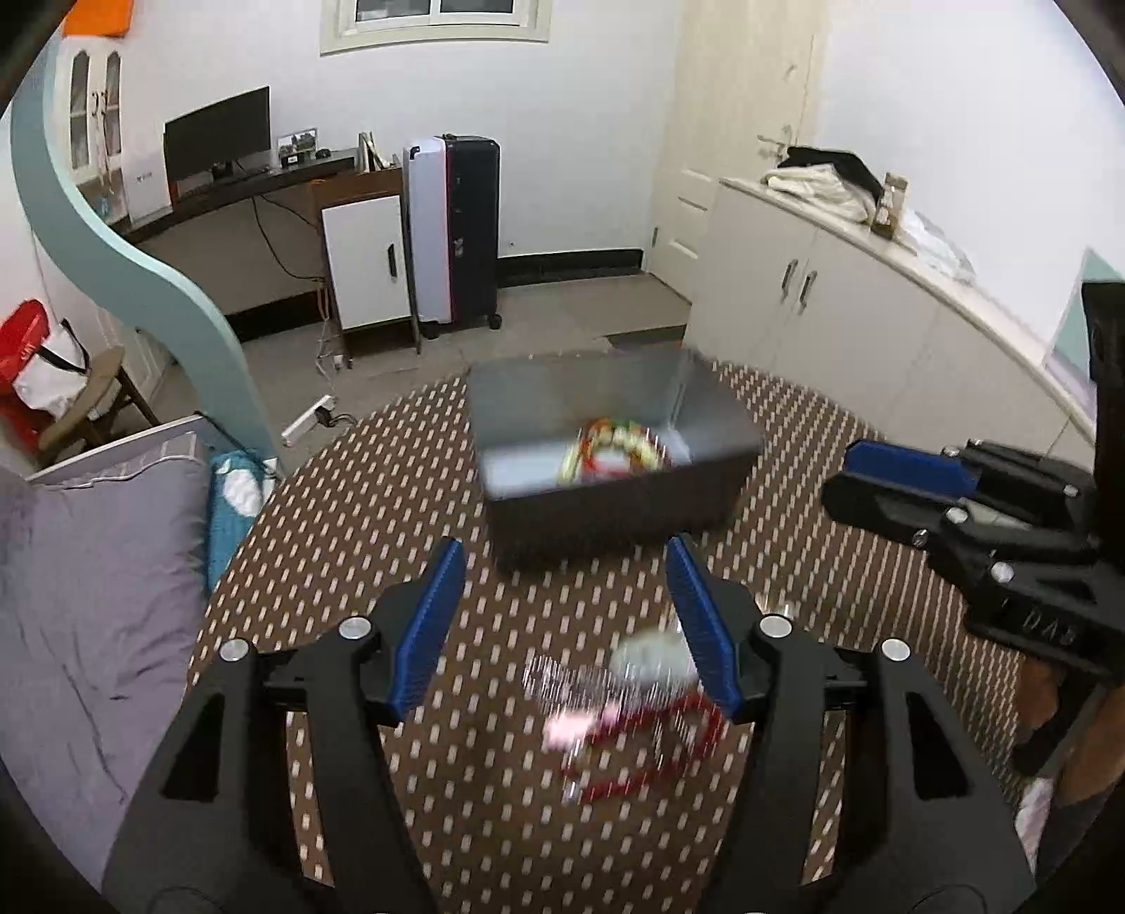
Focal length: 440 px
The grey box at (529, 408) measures 10.9 centimeters across.
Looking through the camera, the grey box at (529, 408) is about 26.1 centimeters away.
